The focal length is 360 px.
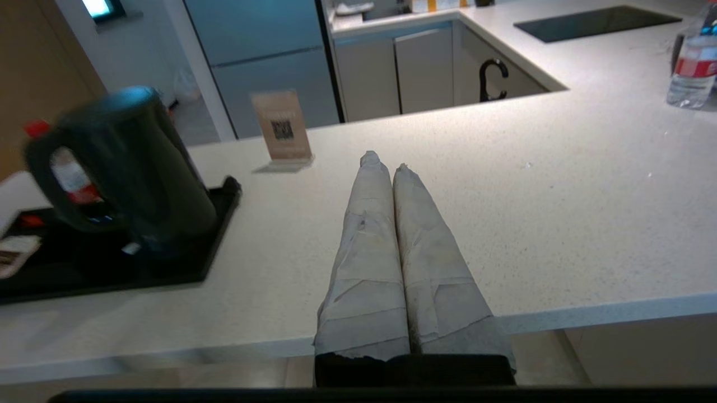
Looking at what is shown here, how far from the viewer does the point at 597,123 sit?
71.2 cm

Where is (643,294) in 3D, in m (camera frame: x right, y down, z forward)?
(0.326, 0.104, 0.411)

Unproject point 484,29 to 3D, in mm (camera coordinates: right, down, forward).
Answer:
(493, -700, 1426)

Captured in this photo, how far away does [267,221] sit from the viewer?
63.0 cm

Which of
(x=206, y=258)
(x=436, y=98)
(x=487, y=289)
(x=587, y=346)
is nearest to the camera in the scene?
(x=487, y=289)

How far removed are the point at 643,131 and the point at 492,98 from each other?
1.880 ft

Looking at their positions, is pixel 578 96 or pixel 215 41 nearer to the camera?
pixel 578 96

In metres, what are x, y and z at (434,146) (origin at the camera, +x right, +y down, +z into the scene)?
(0.150, -0.119, 0.740)

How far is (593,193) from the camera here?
0.555 meters

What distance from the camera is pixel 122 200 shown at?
0.506 meters

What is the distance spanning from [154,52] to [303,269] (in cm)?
368.2

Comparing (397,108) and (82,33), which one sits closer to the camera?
(397,108)

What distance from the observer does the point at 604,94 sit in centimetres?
80.0

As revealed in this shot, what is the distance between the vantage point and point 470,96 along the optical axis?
5.934ft

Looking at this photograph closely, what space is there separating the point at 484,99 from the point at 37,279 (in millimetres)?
1220

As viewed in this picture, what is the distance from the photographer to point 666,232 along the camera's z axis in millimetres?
475

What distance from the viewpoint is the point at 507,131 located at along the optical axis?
2.434 feet

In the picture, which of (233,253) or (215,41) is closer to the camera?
(233,253)

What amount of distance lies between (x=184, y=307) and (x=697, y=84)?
3.261ft

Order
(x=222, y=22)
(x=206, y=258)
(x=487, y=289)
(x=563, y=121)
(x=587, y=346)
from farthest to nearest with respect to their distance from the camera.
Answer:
(x=222, y=22) > (x=587, y=346) > (x=563, y=121) > (x=206, y=258) > (x=487, y=289)

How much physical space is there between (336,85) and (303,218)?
4.777ft

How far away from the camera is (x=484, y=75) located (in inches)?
46.12

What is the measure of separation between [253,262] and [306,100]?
1.508 metres
